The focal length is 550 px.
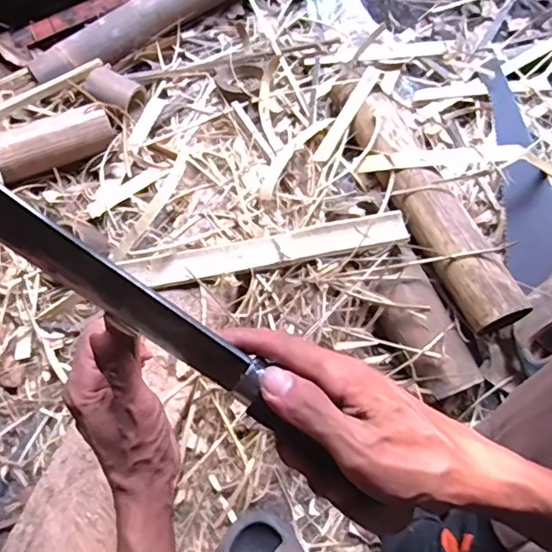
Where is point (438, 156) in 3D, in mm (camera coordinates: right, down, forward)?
(248, -183, 830)

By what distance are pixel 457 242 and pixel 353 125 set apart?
0.817ft

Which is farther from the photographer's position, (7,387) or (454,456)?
(7,387)

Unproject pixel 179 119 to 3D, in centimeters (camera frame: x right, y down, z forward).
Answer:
(-15.9, -25.9, 89.1)

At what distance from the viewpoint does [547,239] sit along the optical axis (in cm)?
77.8

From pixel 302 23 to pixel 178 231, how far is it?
465 mm

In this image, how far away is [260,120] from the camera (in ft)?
2.79

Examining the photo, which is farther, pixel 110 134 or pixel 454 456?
pixel 110 134

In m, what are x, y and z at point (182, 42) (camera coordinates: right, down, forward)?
(-0.167, -0.417, 0.954)

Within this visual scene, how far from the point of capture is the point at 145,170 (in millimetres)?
851

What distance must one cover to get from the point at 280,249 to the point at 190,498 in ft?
1.08

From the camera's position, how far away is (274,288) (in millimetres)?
728

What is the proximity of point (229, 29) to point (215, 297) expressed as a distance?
53.9cm

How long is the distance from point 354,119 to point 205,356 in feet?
1.98

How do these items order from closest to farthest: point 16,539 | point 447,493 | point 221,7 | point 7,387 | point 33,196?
point 447,493
point 16,539
point 7,387
point 33,196
point 221,7

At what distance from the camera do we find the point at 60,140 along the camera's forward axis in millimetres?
810

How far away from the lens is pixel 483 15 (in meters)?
1.02

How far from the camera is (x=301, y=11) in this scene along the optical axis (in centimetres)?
96.8

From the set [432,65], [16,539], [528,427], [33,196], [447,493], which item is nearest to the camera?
[447,493]

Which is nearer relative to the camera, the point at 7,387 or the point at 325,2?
the point at 7,387

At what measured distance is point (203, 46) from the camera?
3.142 ft

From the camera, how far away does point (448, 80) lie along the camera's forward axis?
895 mm
